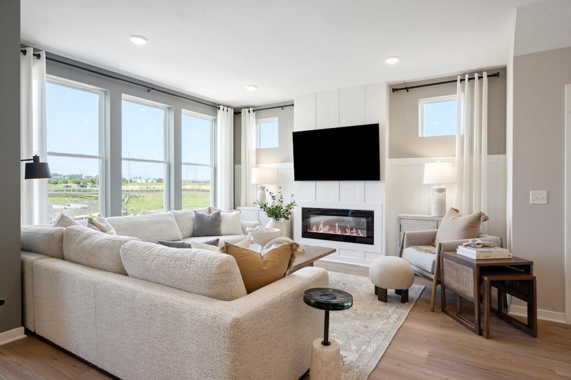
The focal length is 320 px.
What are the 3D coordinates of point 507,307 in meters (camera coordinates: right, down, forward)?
(2.11, 1.11, 3.05)

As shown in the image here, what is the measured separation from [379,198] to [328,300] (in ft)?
11.0

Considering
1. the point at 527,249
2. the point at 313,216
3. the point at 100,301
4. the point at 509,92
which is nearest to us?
the point at 100,301

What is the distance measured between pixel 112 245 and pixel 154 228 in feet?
7.40

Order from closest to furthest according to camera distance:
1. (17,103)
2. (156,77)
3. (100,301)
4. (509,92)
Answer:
(100,301) < (17,103) < (509,92) < (156,77)

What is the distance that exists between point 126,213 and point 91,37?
2.34 metres

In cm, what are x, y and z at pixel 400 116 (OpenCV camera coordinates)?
(175, -112, 489)

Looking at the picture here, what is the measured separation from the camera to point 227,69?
4.27 m

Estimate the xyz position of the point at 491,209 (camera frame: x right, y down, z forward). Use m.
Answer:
(2.69, 0.26, 4.18)

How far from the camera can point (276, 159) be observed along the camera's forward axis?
6043mm

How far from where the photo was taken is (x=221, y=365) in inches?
53.4

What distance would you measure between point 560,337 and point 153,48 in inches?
184

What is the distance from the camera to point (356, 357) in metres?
2.19

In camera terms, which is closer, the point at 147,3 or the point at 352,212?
the point at 147,3

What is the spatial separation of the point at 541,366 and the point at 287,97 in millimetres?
4808

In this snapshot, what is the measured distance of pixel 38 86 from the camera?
3.53 metres

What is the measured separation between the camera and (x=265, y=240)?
3.43 meters

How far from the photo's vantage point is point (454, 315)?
286 cm

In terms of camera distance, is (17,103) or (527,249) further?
(527,249)

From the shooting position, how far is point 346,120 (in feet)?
16.6

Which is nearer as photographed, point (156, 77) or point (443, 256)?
point (443, 256)

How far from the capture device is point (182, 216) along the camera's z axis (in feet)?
15.4

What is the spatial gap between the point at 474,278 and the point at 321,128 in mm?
3318
